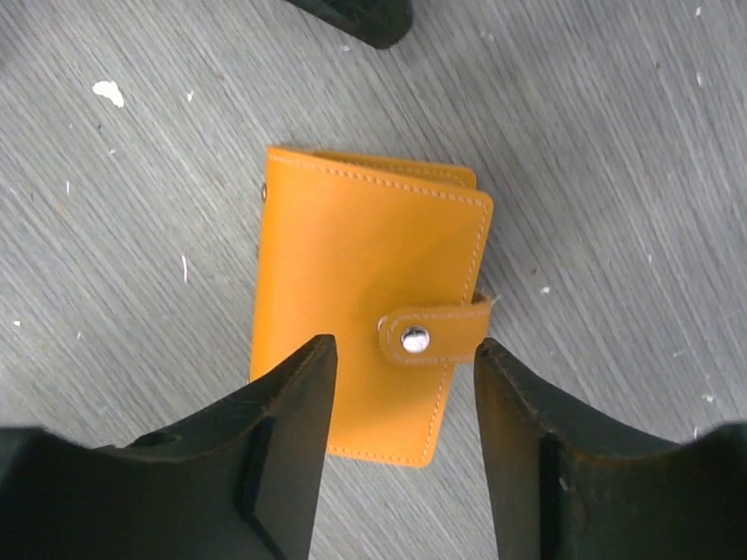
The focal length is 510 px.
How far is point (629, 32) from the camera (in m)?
0.17
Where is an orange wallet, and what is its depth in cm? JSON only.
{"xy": [375, 221], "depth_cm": 16.5}
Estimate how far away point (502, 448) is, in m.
0.10
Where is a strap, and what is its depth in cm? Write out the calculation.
Position in the image: (453, 326)
Opposite edges: (381, 346), (488, 323)
Size in pixels = √((488 − 381)² + (346 − 323)²) = 109 px
Physical size ≈ 3.8 cm
Depth = focal length × physical size / size in pixels = 510 × 3.8 / 109 = 17.8 cm
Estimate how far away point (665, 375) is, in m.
0.21
